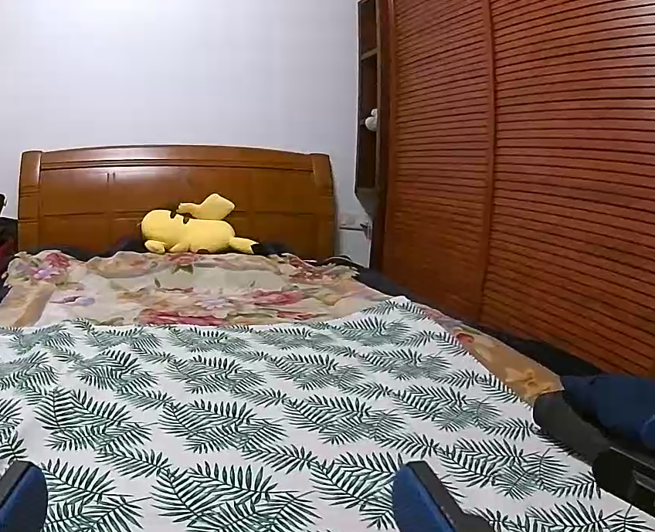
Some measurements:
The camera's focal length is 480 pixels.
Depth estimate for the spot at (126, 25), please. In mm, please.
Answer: 1696 mm or so.
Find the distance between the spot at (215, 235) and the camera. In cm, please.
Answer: Looks like 170.8 cm.
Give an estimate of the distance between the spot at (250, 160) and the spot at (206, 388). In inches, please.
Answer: The distance is about 54.6 in.
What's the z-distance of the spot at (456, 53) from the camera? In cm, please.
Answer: Around 136.7 cm.
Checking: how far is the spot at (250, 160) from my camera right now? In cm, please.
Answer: About 194.0 cm.
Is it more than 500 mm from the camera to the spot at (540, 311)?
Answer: yes
